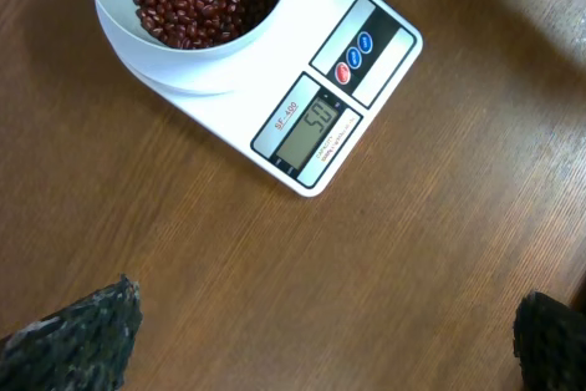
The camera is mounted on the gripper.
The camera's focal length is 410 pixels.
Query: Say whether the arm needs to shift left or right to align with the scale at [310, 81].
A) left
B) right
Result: A)
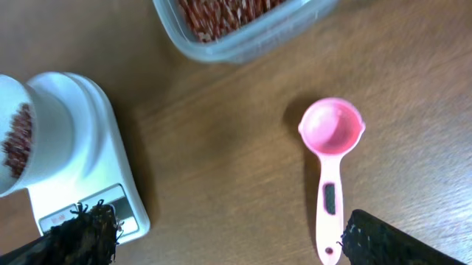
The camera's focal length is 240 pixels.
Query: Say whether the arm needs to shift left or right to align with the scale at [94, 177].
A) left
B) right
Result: A)
